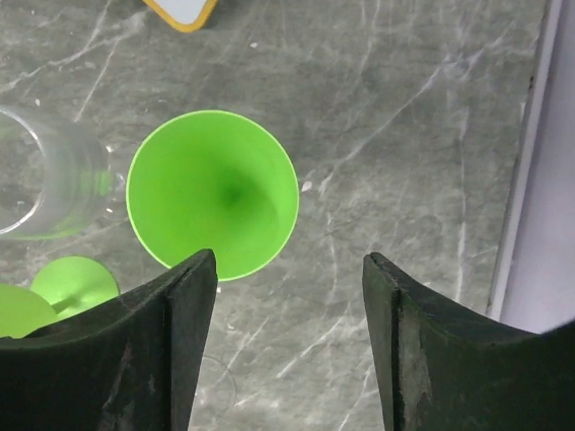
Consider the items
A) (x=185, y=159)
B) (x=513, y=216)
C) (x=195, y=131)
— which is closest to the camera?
(x=195, y=131)

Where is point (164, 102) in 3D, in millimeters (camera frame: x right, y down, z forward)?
(-107, -98, 351)

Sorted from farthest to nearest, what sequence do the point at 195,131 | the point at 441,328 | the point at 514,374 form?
1. the point at 195,131
2. the point at 441,328
3. the point at 514,374

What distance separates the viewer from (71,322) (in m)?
0.079

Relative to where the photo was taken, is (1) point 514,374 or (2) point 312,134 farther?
(2) point 312,134

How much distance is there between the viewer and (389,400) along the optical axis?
0.107m

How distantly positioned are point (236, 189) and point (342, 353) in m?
0.188

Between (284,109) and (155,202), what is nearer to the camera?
(155,202)

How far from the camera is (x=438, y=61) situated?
363 millimetres

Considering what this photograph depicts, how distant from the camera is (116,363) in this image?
0.067 metres

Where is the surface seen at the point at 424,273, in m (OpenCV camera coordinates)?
(0.130, 0.055, 0.374)

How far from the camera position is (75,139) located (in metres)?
0.207

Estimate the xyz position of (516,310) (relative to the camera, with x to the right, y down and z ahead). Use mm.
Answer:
(227, 94, 383)

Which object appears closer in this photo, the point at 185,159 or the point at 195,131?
the point at 195,131

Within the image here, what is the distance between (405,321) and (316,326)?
0.946 ft

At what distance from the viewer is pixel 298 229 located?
36.5 centimetres

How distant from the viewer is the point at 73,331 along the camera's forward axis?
0.072m

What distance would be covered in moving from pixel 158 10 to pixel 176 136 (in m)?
0.178

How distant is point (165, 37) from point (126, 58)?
39 millimetres

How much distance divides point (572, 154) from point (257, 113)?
11.95 inches

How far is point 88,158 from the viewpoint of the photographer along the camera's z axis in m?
0.211

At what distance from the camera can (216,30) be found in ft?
1.147

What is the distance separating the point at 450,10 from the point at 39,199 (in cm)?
36.9
